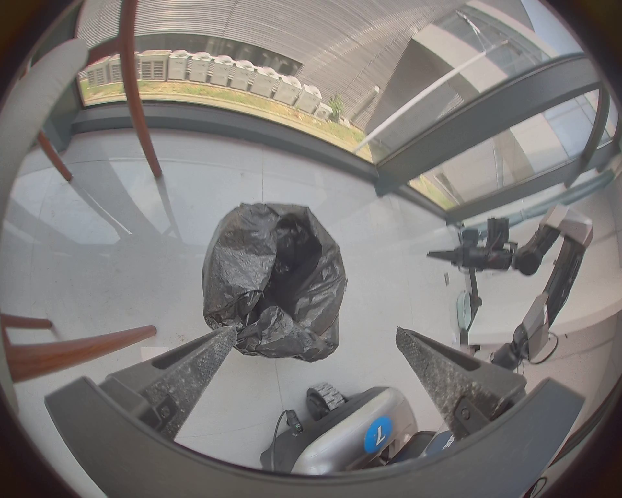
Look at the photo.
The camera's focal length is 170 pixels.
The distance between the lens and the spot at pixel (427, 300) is 96.9 cm.
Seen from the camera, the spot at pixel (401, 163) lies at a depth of 71.9 cm.
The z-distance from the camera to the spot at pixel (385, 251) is 78.6 cm.
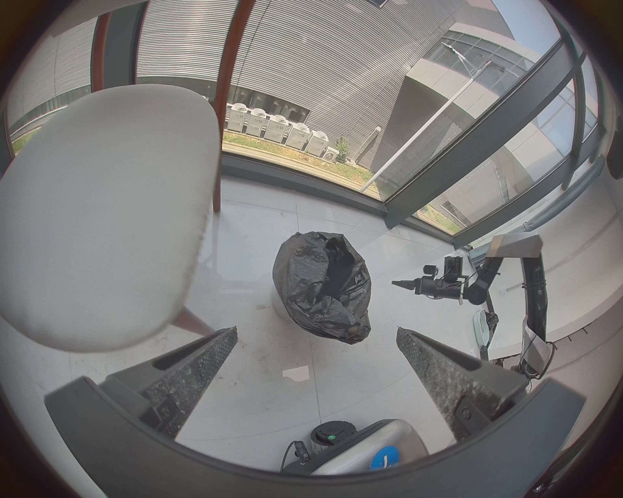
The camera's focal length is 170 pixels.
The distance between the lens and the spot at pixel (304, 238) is 38.1 cm.
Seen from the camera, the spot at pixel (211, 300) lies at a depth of 43.1 cm.
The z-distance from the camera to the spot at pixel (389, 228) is 101.9 cm.
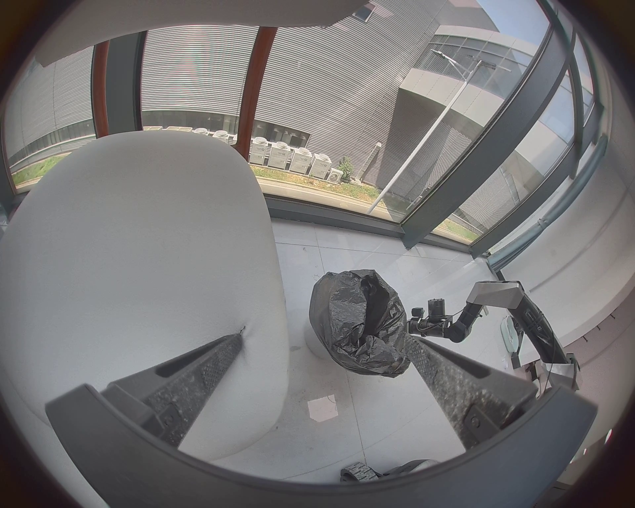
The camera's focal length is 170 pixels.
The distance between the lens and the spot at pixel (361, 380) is 48.0 cm.
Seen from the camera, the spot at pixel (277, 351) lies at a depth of 10.2 cm.
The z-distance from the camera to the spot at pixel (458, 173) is 65.3 cm.
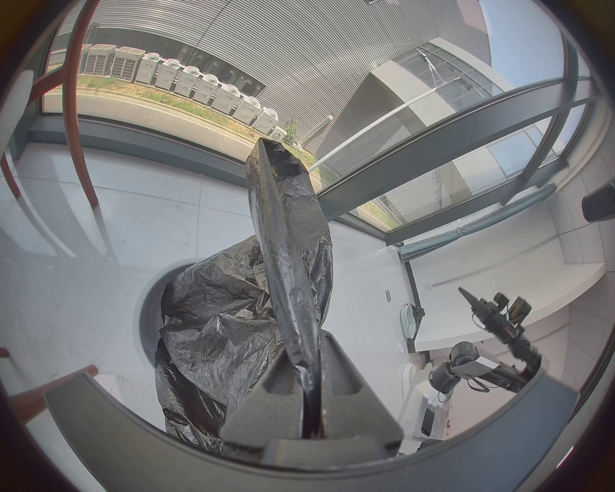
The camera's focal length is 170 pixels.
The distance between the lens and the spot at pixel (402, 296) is 197.2 cm.
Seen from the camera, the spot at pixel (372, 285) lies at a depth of 128.3 cm.
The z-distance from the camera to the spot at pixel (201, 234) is 45.9 cm.
